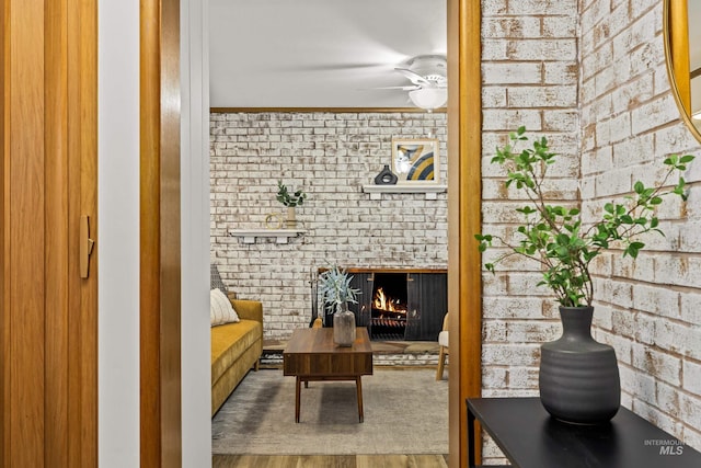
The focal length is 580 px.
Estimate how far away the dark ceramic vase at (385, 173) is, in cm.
602.7
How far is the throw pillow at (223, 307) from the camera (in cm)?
491.4
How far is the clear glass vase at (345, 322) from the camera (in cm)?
397.7
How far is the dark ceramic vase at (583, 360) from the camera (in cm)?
117.3
